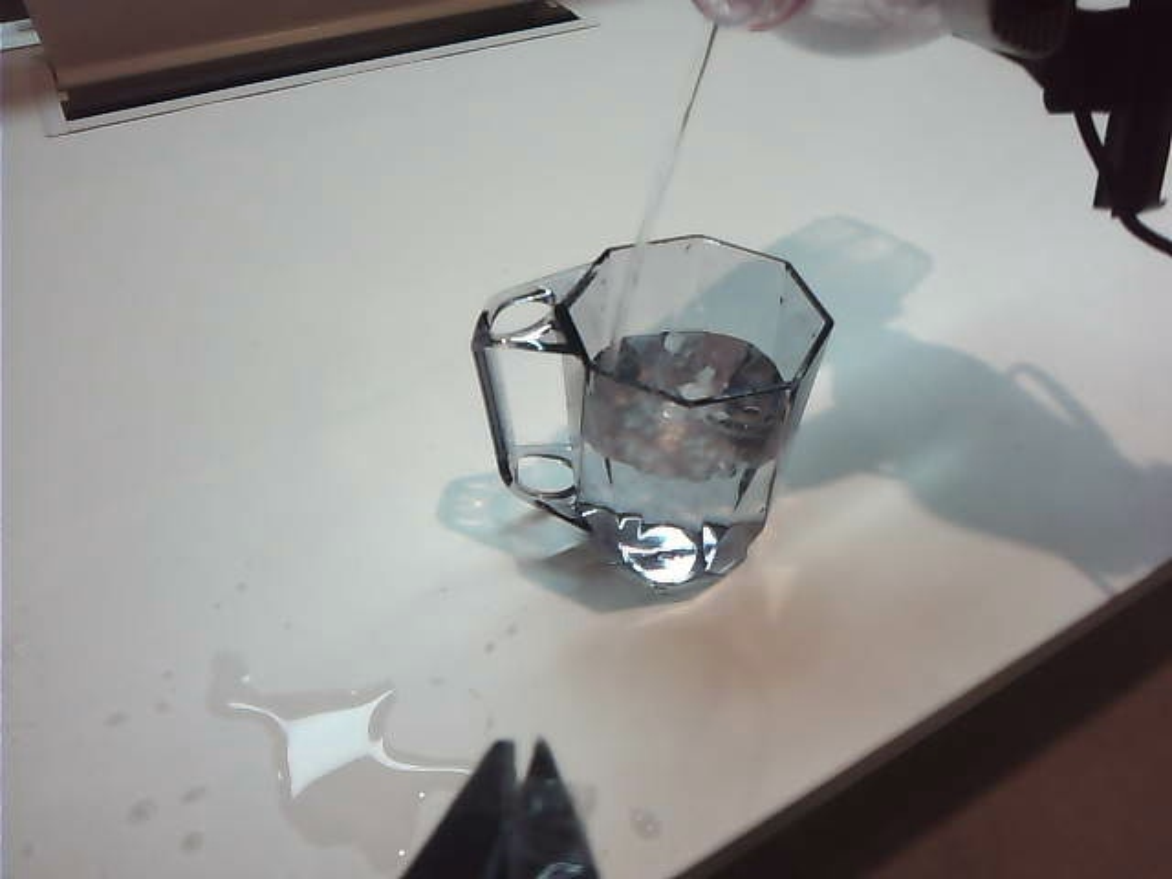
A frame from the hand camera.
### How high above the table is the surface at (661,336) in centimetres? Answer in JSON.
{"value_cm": 7.1}

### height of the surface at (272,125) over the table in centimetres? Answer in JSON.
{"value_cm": 0.0}

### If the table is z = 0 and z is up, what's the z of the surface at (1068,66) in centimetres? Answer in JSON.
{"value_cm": 14.9}

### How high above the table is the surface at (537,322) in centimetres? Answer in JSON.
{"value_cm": 9.2}

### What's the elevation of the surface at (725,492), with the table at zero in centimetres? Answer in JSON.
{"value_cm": 4.7}

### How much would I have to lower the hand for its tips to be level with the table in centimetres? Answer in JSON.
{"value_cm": 16.0}

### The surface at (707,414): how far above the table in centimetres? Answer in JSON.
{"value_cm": 8.4}

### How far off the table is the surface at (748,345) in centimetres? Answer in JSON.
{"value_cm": 7.5}

